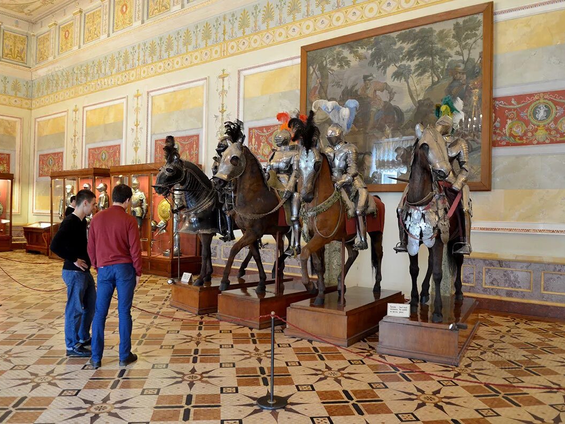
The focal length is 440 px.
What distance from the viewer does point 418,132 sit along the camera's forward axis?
17.3 feet

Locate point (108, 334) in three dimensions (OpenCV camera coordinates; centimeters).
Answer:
(-230, 162, 582)

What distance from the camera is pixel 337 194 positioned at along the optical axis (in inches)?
232

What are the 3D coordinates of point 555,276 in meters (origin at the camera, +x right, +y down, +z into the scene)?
(4.26, 1.01, 6.94)

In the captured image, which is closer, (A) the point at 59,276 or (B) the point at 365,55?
(B) the point at 365,55

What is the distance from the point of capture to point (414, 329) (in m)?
5.00

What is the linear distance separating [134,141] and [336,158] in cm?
931

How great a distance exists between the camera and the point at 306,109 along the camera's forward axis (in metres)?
9.72

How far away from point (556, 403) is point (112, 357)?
4.38m

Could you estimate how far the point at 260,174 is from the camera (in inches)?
263

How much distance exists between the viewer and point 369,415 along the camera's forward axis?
3.58 meters

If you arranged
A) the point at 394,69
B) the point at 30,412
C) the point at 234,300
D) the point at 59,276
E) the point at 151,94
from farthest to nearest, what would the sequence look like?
the point at 151,94, the point at 59,276, the point at 394,69, the point at 234,300, the point at 30,412

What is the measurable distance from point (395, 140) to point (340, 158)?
115 inches

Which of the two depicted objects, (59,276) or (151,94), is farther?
(151,94)

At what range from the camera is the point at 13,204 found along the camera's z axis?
17.3 m

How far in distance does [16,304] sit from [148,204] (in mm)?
4300

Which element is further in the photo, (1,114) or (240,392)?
(1,114)

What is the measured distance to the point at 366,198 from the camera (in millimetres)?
6027

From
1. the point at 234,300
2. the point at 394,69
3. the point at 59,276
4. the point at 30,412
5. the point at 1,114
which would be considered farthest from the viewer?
the point at 1,114

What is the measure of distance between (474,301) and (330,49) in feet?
19.2

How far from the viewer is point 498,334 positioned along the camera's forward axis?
6.06 m

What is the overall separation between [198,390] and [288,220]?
3.47 meters

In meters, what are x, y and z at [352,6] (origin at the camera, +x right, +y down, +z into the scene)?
(1.46, -4.30, 9.26)
